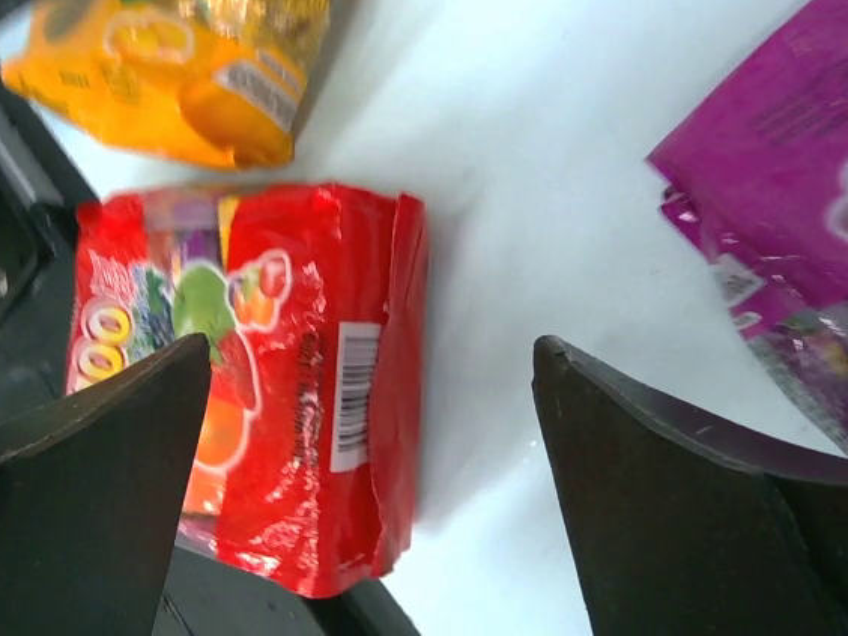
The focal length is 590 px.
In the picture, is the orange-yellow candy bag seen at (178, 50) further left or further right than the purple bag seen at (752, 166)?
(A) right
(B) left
(B)
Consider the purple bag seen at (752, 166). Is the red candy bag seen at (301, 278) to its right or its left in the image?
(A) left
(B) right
(A)
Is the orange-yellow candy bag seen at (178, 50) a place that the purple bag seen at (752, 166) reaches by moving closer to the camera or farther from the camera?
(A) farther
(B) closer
(A)
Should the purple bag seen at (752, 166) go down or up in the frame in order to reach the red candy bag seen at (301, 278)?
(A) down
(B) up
(A)
